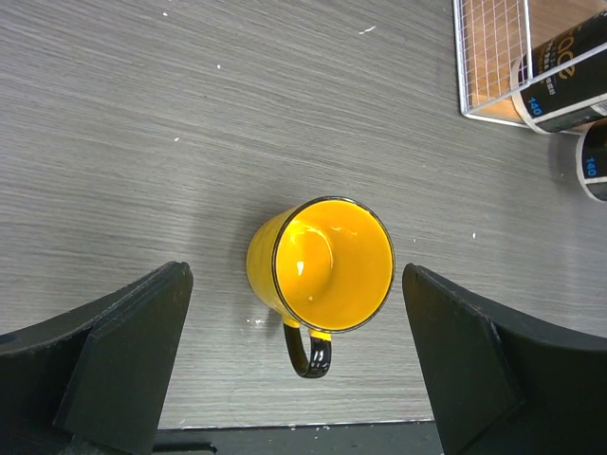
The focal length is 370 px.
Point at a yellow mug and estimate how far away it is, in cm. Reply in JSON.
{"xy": [321, 258], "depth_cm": 31.8}
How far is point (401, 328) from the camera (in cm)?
35.4
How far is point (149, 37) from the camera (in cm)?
28.6
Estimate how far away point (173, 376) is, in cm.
27.5
